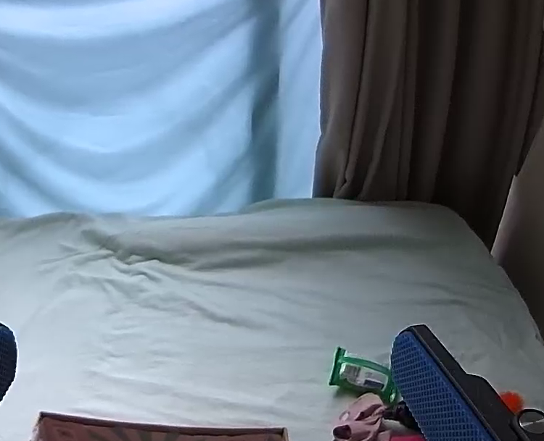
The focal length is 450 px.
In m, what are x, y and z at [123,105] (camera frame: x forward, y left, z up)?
(1.077, 0.376, 0.298)

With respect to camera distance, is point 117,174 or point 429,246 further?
point 117,174

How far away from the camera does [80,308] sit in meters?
0.765

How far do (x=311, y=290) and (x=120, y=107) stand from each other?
670 mm

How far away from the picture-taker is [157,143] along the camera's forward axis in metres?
1.148

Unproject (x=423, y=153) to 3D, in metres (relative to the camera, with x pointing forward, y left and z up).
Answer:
(1.068, -0.384, 0.164)

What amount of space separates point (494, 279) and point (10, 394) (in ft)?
3.055

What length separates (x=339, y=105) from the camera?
0.927 metres

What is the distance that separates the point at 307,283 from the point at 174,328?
26.4cm

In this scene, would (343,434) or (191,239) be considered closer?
(343,434)

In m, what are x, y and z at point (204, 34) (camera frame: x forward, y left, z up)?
(1.012, 0.154, 0.453)

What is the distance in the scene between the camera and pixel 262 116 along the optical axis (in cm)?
115.6

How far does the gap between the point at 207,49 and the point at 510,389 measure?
98.3 centimetres

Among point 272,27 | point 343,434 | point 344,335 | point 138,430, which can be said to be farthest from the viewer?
point 272,27

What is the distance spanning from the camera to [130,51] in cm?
100.4

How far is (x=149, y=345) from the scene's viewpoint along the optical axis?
0.713m

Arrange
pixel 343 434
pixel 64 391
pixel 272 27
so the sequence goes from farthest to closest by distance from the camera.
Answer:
pixel 272 27 > pixel 64 391 > pixel 343 434

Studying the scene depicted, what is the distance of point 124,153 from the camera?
115.1 centimetres

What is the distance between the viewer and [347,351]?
0.728 metres

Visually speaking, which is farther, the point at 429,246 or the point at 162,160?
the point at 162,160

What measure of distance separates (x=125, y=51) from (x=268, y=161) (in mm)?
483

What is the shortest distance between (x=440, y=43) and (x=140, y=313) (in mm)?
853

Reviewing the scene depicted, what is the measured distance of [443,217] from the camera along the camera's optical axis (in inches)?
38.75
